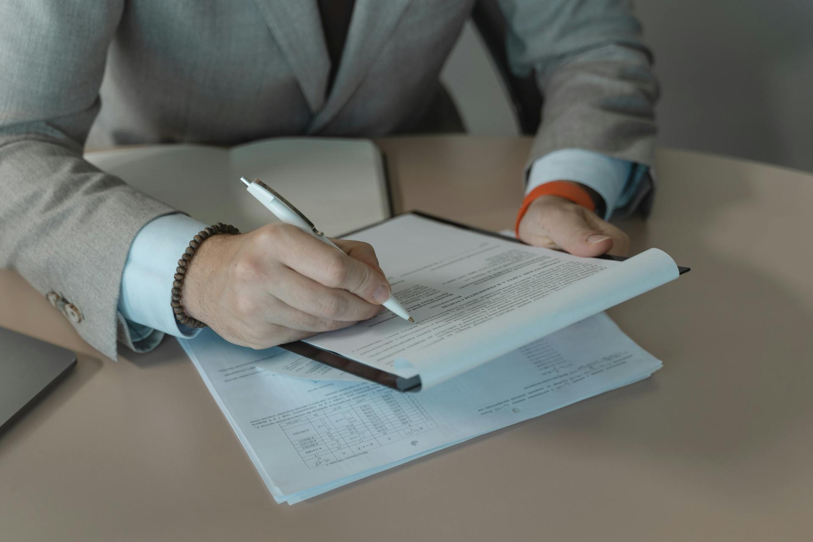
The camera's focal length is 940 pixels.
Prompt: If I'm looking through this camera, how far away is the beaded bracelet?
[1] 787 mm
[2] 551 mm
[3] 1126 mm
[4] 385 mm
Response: 2

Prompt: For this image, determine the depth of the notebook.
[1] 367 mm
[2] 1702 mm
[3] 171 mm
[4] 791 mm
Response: 4

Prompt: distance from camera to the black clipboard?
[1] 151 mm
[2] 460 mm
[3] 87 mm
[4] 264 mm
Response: 2

